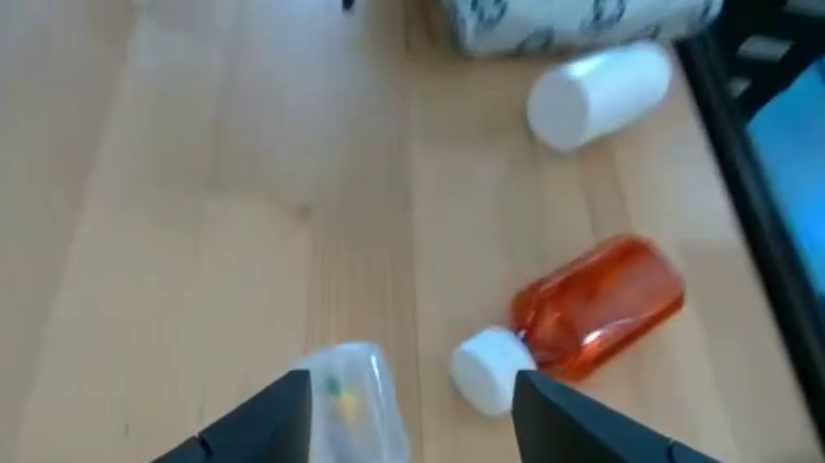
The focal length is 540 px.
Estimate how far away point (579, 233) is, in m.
0.270
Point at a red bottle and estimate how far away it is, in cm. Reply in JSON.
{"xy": [591, 306], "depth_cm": 21.7}
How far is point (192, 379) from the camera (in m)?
0.200
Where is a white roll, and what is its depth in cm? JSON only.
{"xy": [597, 91], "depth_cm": 26.7}
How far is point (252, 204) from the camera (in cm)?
24.0
